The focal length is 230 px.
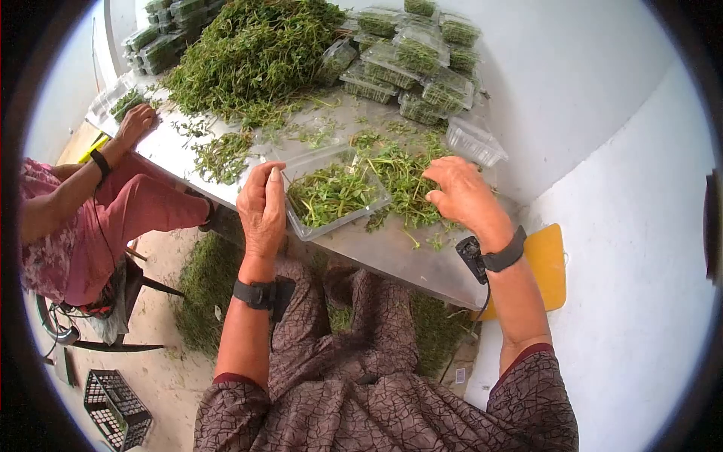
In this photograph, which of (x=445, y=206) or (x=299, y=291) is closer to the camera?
(x=445, y=206)

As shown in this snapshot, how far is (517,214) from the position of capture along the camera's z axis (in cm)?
102.3

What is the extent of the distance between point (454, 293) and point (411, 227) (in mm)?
124

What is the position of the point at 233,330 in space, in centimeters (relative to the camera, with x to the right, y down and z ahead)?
(-16.9, 12.9, 23.0)

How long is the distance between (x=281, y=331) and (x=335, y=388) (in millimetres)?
197

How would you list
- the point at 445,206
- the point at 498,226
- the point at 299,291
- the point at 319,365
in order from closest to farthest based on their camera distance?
the point at 498,226
the point at 445,206
the point at 319,365
the point at 299,291

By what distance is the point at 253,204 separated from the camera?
0.807ft

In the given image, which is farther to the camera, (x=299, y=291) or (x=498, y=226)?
(x=299, y=291)

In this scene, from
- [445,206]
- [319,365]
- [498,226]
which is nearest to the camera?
[498,226]

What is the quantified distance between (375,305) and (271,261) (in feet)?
0.876

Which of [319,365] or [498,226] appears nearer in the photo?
[498,226]

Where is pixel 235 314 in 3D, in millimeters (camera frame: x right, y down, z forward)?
(-168, 109, 238)

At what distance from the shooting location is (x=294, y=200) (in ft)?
0.943

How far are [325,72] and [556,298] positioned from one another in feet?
3.268

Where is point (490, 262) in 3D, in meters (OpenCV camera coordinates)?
(0.149, 0.044, 0.257)

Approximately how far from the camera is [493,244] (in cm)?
24.5

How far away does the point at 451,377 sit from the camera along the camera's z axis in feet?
2.919

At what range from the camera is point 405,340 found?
1.430 ft

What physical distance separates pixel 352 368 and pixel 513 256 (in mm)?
304

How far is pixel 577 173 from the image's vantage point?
667 millimetres

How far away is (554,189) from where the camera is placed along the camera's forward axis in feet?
2.680

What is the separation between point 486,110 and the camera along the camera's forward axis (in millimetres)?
608

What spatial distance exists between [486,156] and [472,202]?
24.1cm
